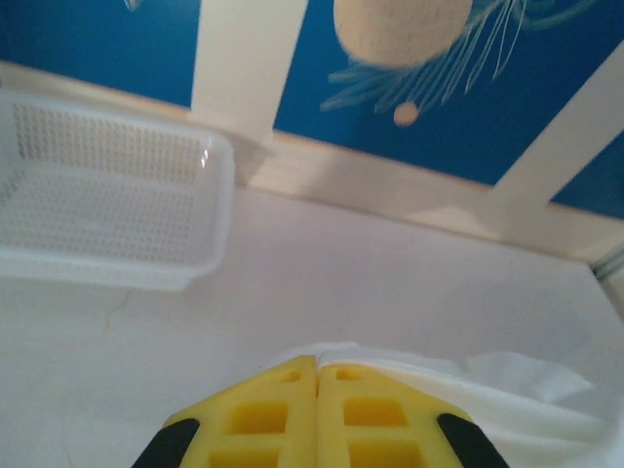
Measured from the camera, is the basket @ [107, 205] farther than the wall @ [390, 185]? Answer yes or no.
No
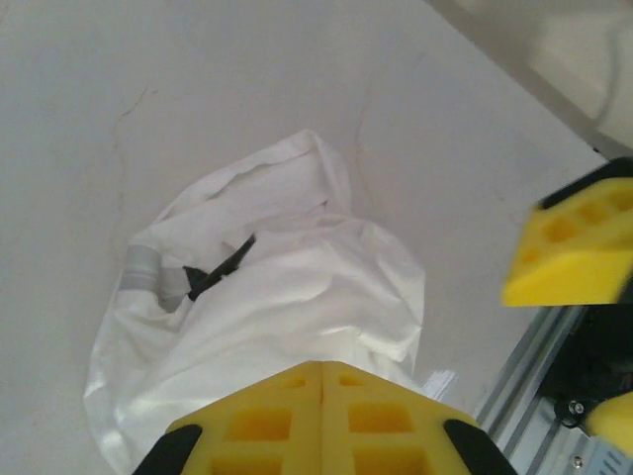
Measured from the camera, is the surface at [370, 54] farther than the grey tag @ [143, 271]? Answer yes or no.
Yes
